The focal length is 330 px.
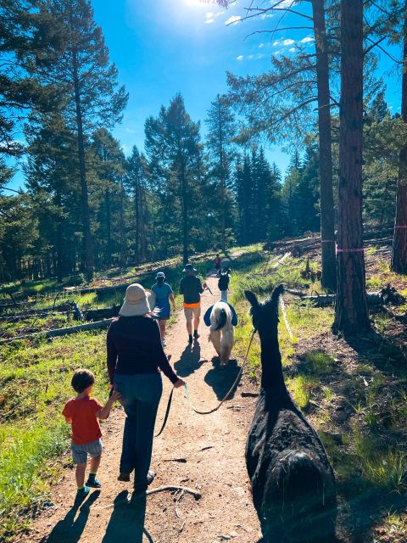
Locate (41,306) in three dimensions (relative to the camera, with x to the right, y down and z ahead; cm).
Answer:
(-762, 166, 1547)

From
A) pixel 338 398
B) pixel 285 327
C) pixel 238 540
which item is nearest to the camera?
pixel 238 540

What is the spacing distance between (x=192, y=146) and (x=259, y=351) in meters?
21.8

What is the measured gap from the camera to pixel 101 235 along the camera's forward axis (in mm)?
46875

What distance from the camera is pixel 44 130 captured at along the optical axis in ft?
47.6

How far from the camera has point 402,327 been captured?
22.2 ft

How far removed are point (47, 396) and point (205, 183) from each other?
1017 inches

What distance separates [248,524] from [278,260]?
1976 cm

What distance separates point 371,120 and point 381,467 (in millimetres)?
12489

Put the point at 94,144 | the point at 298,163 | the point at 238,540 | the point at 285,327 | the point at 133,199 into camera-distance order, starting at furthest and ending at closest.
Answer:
the point at 298,163
the point at 133,199
the point at 94,144
the point at 285,327
the point at 238,540

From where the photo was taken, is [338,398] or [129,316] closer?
[129,316]

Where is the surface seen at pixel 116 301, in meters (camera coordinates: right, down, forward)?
(-4.00, 1.39, 15.09)

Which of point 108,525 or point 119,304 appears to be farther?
point 119,304

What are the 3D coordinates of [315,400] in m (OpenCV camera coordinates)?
(1.76, 2.02, 5.13)

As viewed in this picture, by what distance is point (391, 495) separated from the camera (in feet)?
10.5

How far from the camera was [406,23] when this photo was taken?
23.4 ft

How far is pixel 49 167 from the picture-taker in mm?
25078

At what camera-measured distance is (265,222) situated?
5419 cm

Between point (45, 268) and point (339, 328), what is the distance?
47536 millimetres

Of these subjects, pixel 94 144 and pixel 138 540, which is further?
pixel 94 144

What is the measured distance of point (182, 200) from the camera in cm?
2683

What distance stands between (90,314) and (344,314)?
9.09 metres

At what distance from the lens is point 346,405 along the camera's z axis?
4812mm
